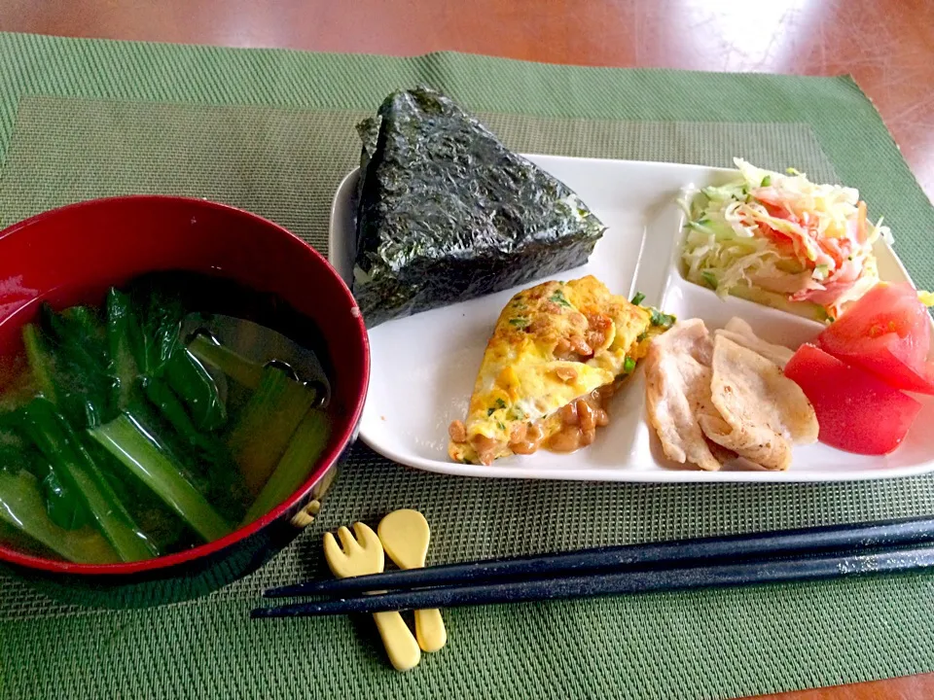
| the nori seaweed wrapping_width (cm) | 9 |
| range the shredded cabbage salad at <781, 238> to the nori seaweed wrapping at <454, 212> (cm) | 14 |
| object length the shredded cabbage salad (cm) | 8 |
